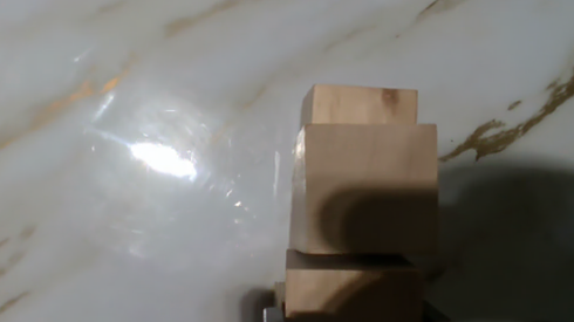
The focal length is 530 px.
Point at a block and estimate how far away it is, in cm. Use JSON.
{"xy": [364, 165], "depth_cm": 19.3}
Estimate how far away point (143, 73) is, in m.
0.289
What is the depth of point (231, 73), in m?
0.290
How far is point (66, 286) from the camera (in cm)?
29.1
